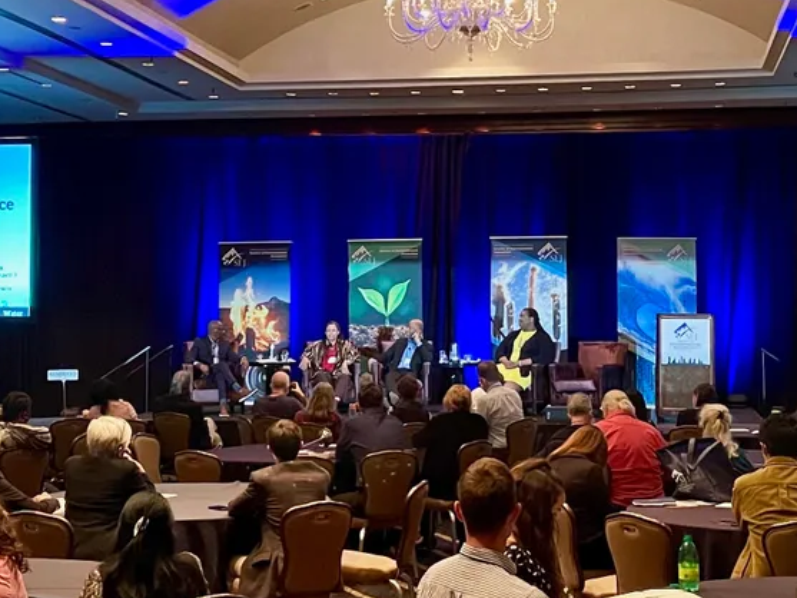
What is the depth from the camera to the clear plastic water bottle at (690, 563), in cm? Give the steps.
Edge pixels: (689, 533), (689, 591)
True span across the view ≈ 21.3 cm
Apparent span = 591 − 533 = 58 px
Focal length ≈ 1330 px
Depth = focal length × true span / apparent span = 1330 × 21.3 / 58 = 488.4 cm
